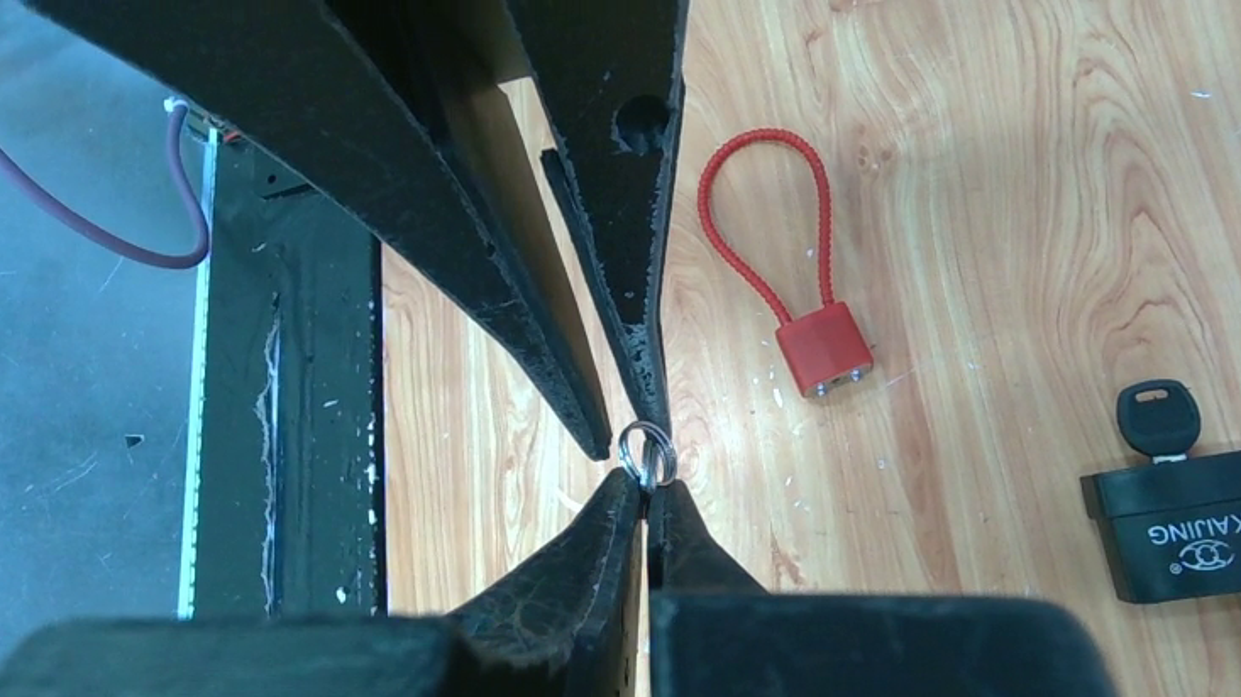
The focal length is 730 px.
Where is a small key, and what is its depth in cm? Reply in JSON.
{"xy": [1160, 422], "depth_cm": 26.8}
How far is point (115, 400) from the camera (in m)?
0.450
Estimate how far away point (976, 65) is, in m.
0.337
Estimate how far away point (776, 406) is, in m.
0.331
